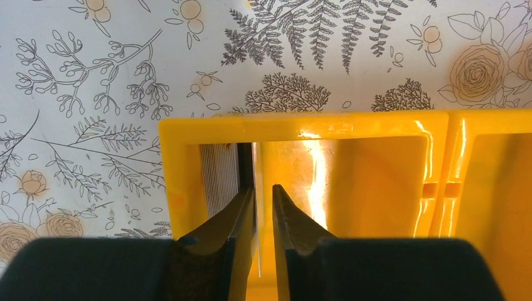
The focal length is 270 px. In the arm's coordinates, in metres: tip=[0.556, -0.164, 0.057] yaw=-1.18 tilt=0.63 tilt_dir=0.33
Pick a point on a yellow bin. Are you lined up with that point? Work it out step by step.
Yellow bin: at (374, 170)
Spot straight below the gripper: (261, 164)
Error right in the image ≈ 0.070 m
Error up in the image ≈ 0.004 m
Image right, in the arm's axes = (cos(yaw), sin(yaw)) = (cos(-1.18), sin(-1.18)) = (0.381, -0.925)
Image up, in the arm's axes = (-sin(yaw), cos(yaw)) = (0.925, 0.381)
Move = error right × image right + error up × image up = 0.070 × (0.381, -0.925) + 0.004 × (0.925, 0.381) = (0.030, -0.063) m
Target = tip + move = (0.556, -0.164) + (0.030, -0.063) = (0.586, -0.227) m
Distance to move = √(0.030² + (-0.063)²) = 0.070 m
Lined up (within 0.02 m)? 0.070 ≥ 0.02, so no
